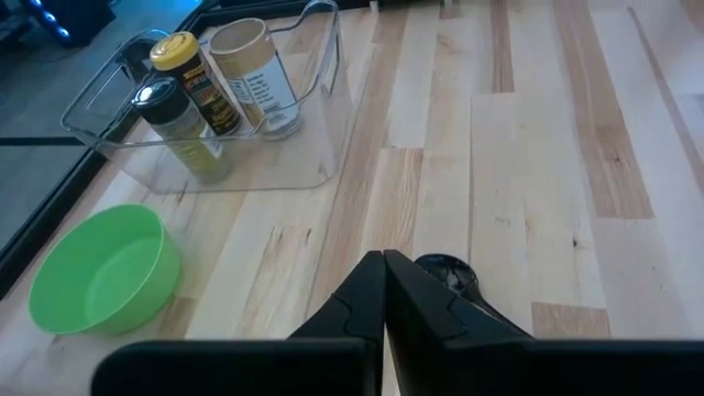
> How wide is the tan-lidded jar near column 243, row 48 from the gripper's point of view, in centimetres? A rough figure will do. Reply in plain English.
The estimated width of the tan-lidded jar near column 243, row 48 is 5 cm.
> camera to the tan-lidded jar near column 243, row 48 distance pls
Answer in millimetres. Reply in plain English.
From the viewpoint of this photo, the tan-lidded jar near column 243, row 48 is 317 mm away.
